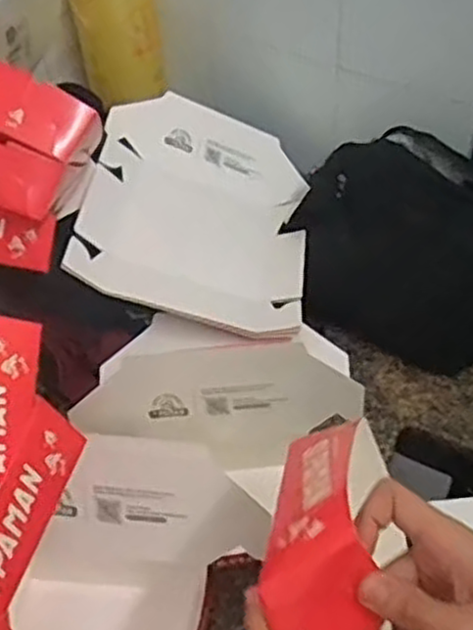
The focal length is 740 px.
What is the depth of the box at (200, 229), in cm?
95.3
